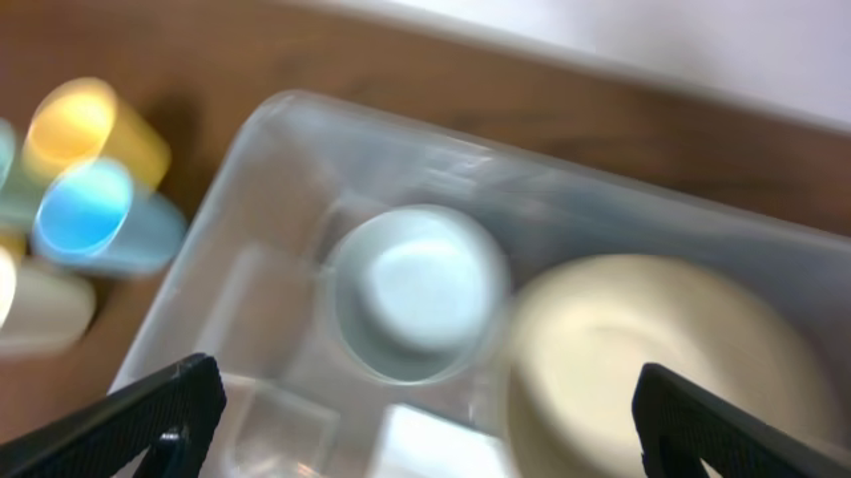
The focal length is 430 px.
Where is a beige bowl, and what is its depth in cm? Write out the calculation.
Position in the image: (616, 312)
Opposite edges: (502, 387), (795, 335)
Apparent span = √((795 − 502)² + (387 − 335)²) = 298 px
Physical span ≈ 16.0 cm
Depth = focal length × physical span ÷ apparent span = 430 × 16.0 ÷ 298 = 23.1 cm
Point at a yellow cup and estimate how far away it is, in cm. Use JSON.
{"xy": [87, 126], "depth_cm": 37.5}
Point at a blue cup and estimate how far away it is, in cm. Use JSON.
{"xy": [125, 225], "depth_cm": 31.3}
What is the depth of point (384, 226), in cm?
31.3
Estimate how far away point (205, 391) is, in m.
0.09
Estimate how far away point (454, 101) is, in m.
0.41
